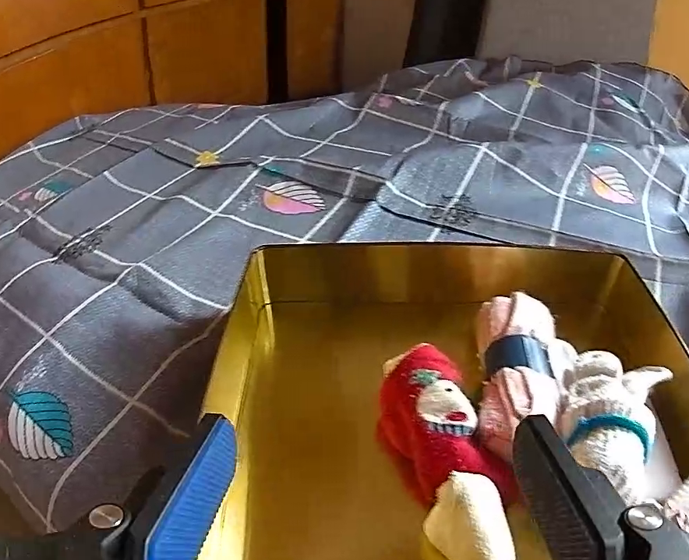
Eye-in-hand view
nearer to lens (pixel (537, 27) / pixel (115, 547)) - pixel (115, 547)
Euclidean distance pixel (537, 27) to pixel (252, 451) - 102.4 cm
estimated depth of pixel (263, 1) - 102.3 cm
pixel (247, 309) vs pixel (252, 451) nearer - pixel (252, 451)
pixel (403, 255) depth estimate - 33.7 cm
measured depth of pixel (280, 196) - 48.7 cm
